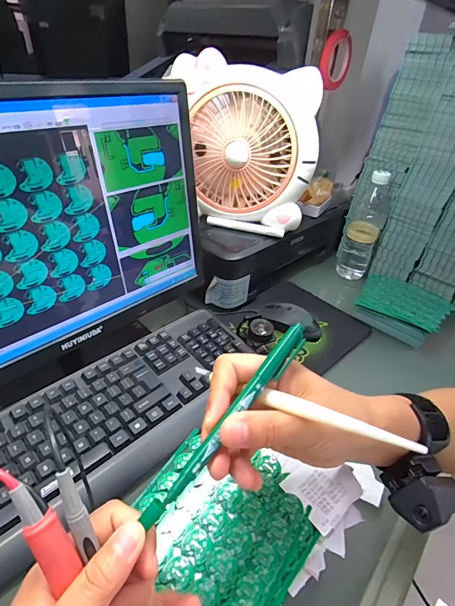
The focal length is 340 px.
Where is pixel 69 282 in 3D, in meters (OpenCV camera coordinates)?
(-0.193, -0.025, 0.418)

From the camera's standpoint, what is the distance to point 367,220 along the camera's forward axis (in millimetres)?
716

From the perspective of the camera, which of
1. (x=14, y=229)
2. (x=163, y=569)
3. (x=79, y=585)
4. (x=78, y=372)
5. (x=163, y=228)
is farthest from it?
(x=163, y=228)

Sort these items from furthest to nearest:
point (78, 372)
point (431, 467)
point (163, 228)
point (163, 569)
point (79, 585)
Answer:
point (163, 228), point (78, 372), point (431, 467), point (163, 569), point (79, 585)

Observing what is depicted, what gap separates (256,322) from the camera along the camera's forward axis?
0.535 m

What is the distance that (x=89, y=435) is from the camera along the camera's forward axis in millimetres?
385

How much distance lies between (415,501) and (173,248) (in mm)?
416

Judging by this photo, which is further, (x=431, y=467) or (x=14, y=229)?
(x=14, y=229)

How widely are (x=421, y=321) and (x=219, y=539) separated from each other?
0.480 m

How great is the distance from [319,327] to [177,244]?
0.285 metres

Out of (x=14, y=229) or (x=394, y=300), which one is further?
(x=394, y=300)

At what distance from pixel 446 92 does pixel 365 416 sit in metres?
0.611

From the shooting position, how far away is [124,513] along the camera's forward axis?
0.635 feet

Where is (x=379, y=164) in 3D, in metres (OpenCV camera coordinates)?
(0.309, -0.282, 0.697)

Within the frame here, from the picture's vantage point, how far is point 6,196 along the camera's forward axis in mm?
342

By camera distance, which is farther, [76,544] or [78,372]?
[78,372]

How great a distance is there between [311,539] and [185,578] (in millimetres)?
95

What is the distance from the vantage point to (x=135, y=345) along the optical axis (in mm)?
492

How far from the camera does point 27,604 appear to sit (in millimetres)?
161

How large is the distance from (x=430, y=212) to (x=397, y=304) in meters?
0.184

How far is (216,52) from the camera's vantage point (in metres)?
0.520

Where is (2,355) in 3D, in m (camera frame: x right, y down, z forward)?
(-0.257, 0.060, 0.392)

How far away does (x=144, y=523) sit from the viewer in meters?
0.184
